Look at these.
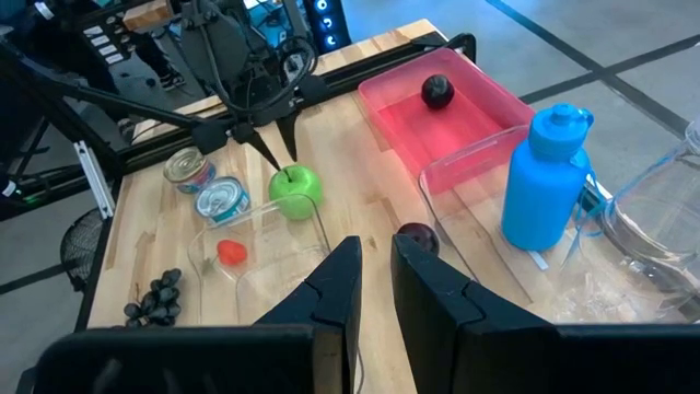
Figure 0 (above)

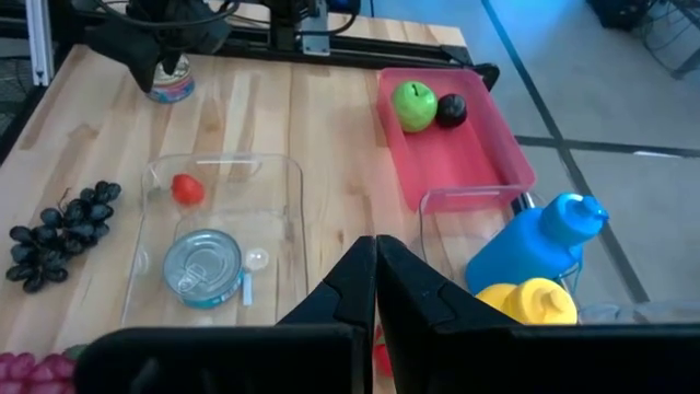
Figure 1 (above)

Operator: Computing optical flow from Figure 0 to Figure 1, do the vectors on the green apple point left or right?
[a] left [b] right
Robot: b
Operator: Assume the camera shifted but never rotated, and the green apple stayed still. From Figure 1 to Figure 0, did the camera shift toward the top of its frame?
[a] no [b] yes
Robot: b
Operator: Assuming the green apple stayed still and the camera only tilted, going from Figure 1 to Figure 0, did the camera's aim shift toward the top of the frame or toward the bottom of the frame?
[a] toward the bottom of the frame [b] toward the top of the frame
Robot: b
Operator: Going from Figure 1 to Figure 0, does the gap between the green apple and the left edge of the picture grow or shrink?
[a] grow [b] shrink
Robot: b
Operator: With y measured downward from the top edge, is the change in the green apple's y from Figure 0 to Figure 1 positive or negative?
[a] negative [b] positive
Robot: a
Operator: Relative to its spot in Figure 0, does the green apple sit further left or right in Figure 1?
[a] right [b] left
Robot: a
